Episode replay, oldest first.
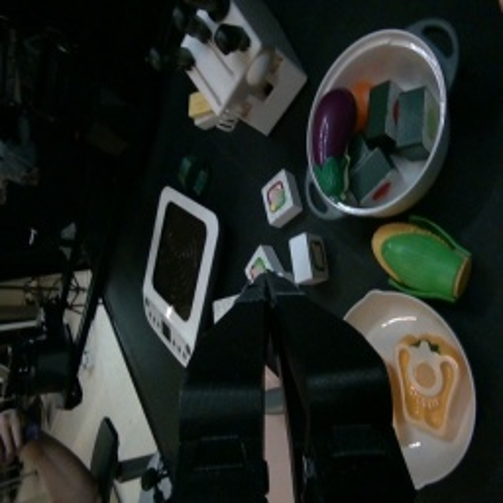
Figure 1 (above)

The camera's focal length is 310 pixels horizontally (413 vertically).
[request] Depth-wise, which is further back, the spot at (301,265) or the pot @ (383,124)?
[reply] spot at (301,265)
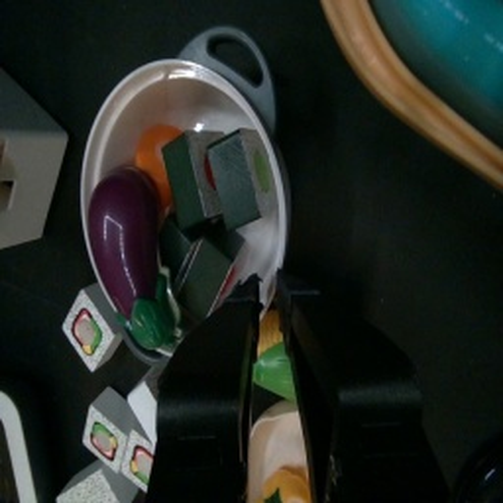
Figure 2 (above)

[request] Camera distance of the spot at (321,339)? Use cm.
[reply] 8.7
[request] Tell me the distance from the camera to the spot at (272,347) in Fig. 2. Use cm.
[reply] 17.1
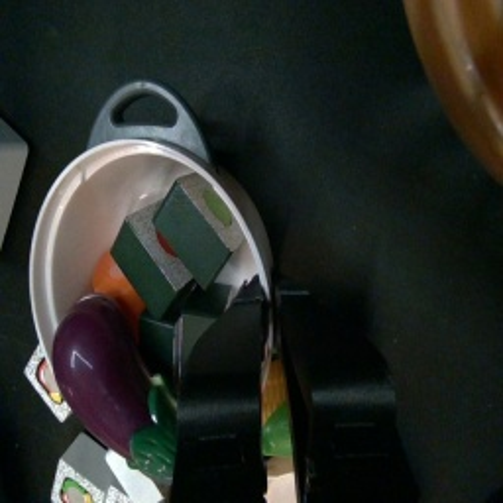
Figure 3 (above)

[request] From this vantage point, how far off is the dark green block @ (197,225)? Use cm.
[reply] 12.2
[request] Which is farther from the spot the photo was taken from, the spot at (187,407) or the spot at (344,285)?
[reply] spot at (344,285)
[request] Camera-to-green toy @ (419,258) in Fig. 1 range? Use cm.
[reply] 23.4
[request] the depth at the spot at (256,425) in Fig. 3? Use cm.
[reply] 7.1
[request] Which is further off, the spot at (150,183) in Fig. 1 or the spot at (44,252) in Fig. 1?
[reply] spot at (44,252) in Fig. 1
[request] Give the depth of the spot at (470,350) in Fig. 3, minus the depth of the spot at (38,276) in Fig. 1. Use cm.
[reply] -66.7
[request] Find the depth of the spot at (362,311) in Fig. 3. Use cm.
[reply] 15.7
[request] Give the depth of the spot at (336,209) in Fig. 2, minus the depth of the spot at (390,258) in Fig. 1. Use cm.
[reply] -7.7
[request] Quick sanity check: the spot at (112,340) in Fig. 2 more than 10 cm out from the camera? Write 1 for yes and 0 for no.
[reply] 1
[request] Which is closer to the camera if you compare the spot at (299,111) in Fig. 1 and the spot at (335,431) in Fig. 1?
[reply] spot at (335,431) in Fig. 1
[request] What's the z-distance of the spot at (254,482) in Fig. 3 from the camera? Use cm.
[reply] 6.6
